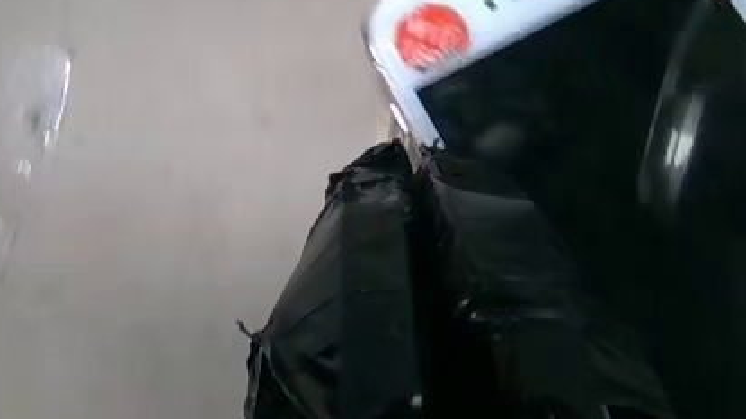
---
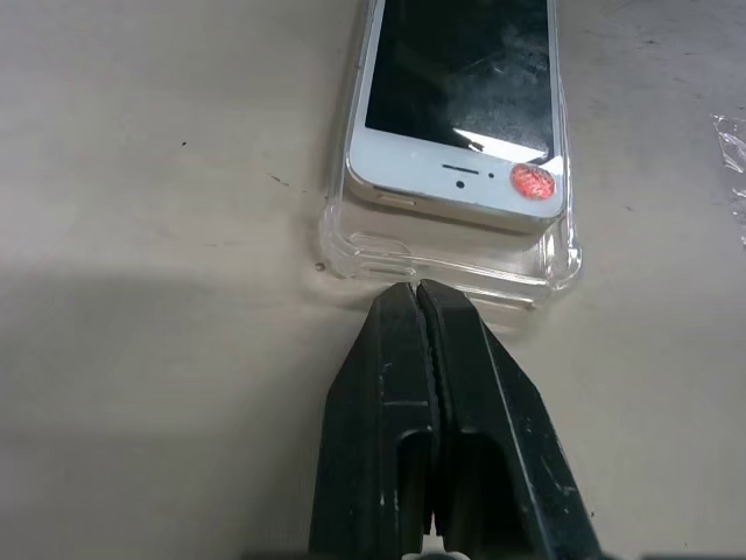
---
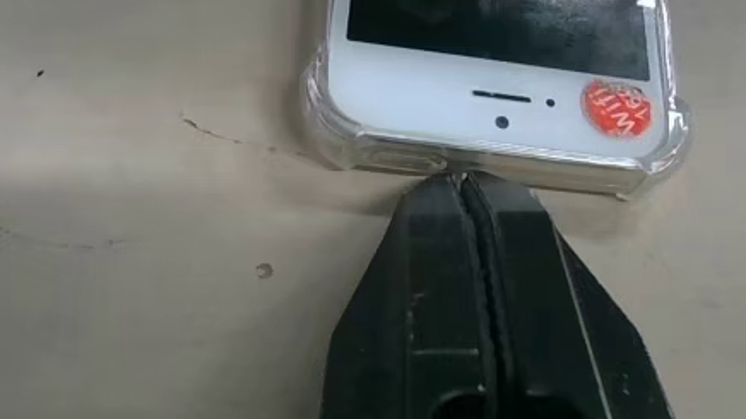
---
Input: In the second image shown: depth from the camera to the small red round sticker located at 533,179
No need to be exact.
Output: 11 centimeters
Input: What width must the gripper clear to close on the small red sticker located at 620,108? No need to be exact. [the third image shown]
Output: 1 centimeter
